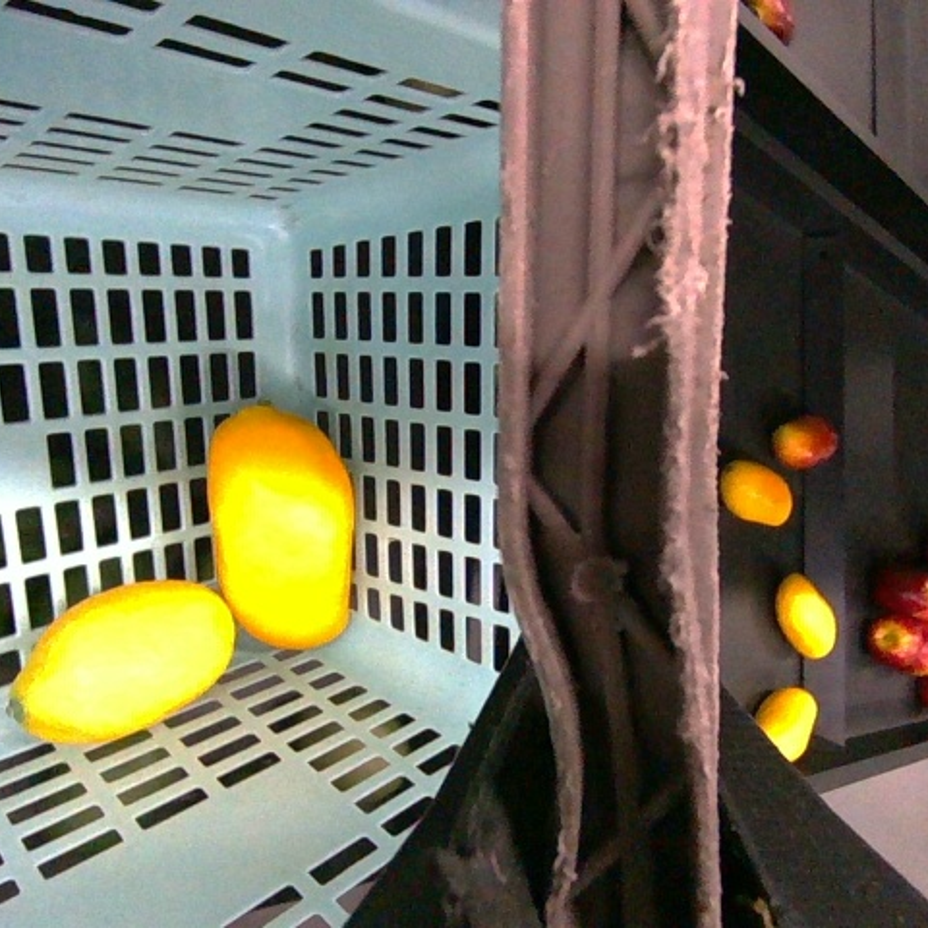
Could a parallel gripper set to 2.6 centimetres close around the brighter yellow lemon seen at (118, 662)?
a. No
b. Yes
a

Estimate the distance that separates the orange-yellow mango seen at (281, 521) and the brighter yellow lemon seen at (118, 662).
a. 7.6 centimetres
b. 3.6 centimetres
a

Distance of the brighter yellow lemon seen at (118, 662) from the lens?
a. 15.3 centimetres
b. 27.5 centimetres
b

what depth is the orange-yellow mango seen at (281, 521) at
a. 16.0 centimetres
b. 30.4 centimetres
b

